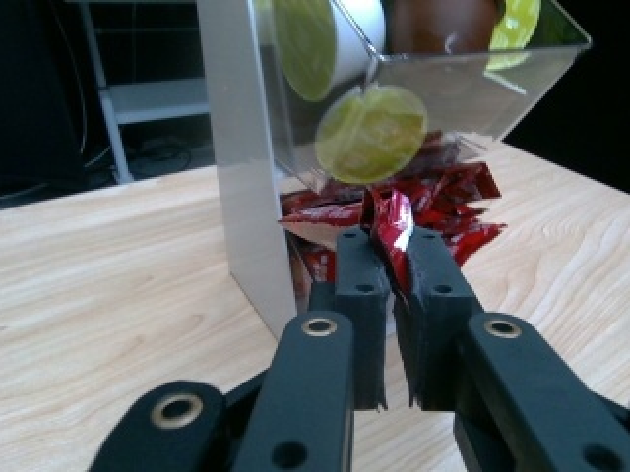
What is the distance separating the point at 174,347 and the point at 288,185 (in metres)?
0.146

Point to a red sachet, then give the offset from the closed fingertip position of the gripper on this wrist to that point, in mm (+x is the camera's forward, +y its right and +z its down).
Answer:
(392, 225), offset (-8, 2, -10)

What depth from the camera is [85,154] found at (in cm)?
174.1

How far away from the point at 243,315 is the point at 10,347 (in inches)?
5.92

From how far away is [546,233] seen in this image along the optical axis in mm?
423

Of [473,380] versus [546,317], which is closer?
[473,380]

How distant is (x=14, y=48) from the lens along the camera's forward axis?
4.253 feet

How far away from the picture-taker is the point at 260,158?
0.761 ft

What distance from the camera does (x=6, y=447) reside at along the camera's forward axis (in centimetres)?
23.7

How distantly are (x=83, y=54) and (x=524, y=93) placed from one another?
1.717 m

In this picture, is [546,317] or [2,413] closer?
[2,413]

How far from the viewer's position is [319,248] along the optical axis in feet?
0.759

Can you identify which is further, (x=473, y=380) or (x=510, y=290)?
(x=510, y=290)

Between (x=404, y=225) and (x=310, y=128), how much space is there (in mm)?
104

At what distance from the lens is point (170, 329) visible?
12.11 inches

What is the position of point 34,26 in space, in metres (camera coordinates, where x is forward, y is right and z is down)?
(1.257, -0.792, -0.594)

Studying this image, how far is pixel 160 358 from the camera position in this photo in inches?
11.26

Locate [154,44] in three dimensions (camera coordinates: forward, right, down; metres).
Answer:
(1.728, -0.632, -0.760)
